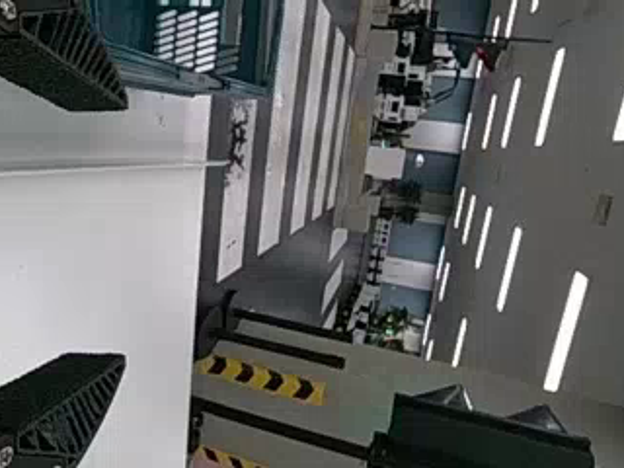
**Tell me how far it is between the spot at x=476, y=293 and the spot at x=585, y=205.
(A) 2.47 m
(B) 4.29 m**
(B)

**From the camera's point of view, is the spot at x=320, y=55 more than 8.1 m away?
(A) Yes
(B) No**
(B)

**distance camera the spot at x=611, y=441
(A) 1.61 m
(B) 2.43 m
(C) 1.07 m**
(B)

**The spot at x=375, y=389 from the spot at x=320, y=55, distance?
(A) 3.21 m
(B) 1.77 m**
(A)

